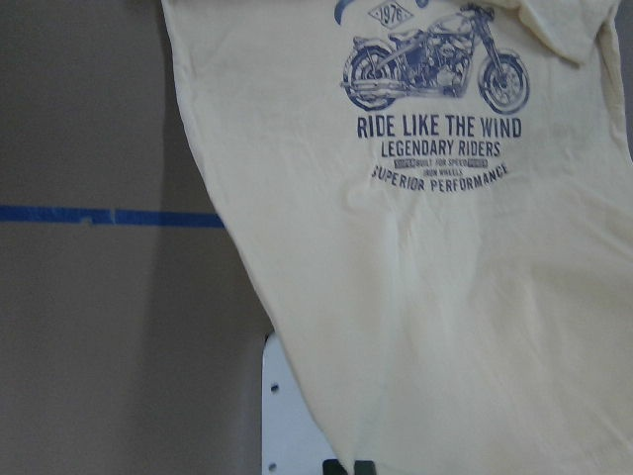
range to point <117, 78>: 31.3 cm.
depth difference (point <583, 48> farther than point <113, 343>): 8.8 cm.
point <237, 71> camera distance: 33.0 cm.
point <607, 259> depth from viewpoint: 40.9 cm.
